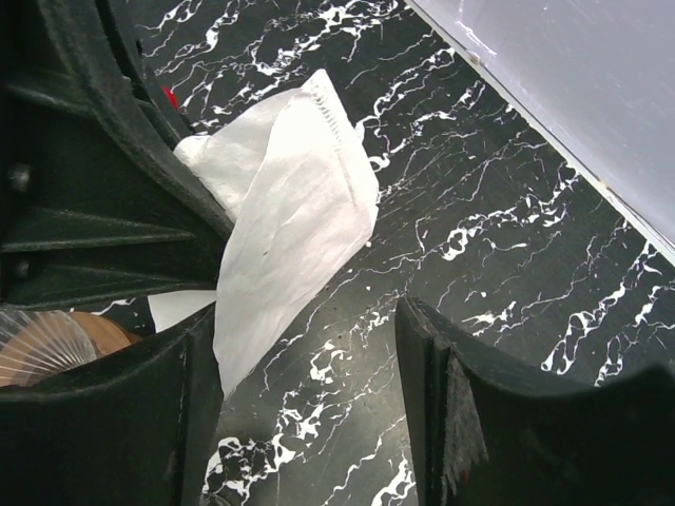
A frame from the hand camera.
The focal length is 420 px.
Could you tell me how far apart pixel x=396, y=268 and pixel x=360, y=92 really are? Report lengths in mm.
222 mm
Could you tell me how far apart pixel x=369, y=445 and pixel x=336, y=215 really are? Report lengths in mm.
338 mm
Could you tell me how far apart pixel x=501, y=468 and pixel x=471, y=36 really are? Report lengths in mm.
577 mm
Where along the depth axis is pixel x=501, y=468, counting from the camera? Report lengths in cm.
6 cm
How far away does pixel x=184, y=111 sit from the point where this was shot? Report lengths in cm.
49 cm
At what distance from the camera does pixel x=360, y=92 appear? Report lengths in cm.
50 cm
